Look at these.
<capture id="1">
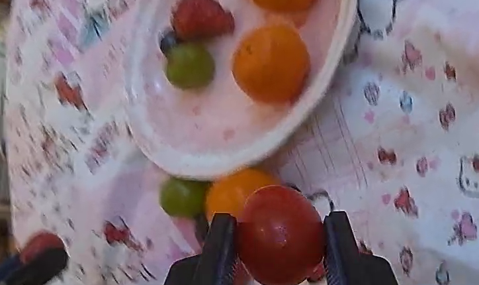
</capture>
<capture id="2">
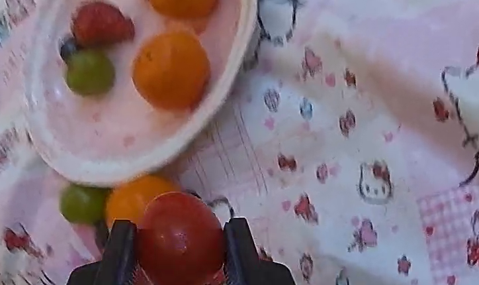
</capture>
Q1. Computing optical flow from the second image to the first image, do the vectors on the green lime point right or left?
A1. right

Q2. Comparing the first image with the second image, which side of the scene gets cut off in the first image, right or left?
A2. right

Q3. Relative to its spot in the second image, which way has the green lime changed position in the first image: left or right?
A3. right

